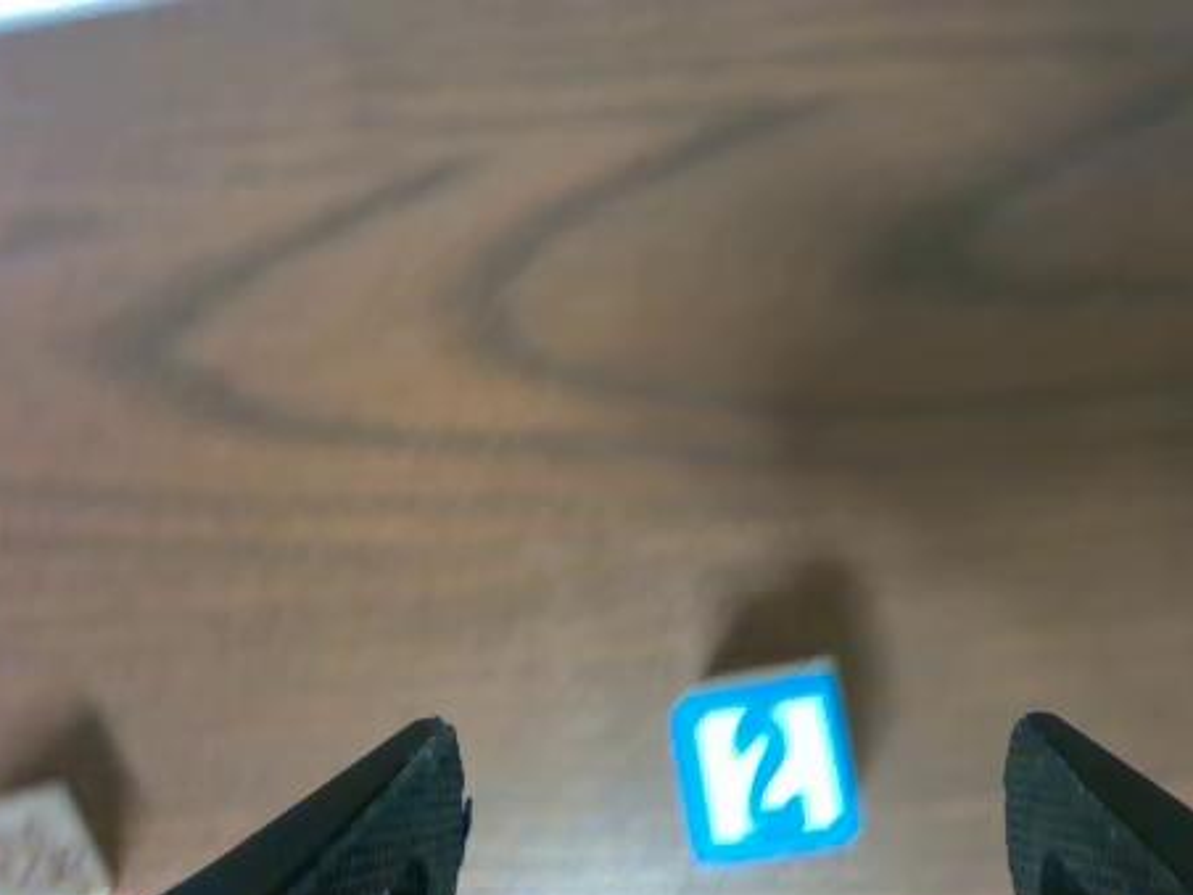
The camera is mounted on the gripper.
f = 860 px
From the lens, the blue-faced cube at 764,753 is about 5.9 inches away.
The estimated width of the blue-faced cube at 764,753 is 1.2 inches.
